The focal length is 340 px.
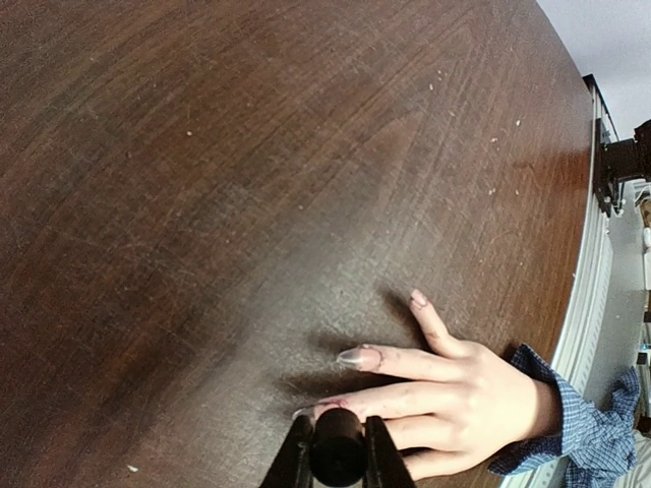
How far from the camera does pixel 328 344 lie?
16.3 cm

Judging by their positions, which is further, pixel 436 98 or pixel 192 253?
pixel 436 98

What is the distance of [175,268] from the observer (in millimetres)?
129

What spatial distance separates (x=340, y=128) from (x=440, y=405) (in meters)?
0.157

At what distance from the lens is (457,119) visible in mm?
229

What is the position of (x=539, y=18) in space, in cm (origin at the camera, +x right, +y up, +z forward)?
(32.7, 37.5, 38.8)

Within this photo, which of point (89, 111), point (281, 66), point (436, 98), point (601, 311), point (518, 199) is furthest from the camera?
point (601, 311)

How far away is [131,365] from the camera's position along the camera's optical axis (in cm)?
11.6

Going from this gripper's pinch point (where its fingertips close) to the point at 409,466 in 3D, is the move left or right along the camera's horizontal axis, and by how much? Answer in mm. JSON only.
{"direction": "right", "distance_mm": 40}

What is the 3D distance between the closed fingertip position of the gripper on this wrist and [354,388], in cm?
7.9

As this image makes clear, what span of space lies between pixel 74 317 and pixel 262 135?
11.5cm

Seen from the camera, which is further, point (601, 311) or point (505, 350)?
point (601, 311)

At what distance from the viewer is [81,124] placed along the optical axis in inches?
4.32

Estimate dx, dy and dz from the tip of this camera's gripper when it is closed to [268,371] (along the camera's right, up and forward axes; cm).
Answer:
(-3.1, 0.0, 5.3)

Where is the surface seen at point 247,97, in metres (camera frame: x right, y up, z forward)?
(-0.042, 0.076, 0.149)

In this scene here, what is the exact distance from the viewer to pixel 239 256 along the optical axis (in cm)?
14.4

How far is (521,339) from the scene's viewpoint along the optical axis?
0.256 metres

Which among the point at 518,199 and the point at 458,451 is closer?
the point at 458,451

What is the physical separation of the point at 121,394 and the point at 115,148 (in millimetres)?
101

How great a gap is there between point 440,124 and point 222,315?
7.32 inches

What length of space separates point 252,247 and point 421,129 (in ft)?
0.442

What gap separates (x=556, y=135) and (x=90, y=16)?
45.0 cm

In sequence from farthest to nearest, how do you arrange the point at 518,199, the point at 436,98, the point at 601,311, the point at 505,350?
1. the point at 601,311
2. the point at 518,199
3. the point at 505,350
4. the point at 436,98

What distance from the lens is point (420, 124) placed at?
207mm

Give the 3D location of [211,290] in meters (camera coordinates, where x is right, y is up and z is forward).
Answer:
(-0.051, -0.015, 0.136)

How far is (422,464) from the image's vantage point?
0.163 m

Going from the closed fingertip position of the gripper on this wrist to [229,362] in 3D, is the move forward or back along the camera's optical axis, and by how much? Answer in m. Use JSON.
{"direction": "forward", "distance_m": 0.045}
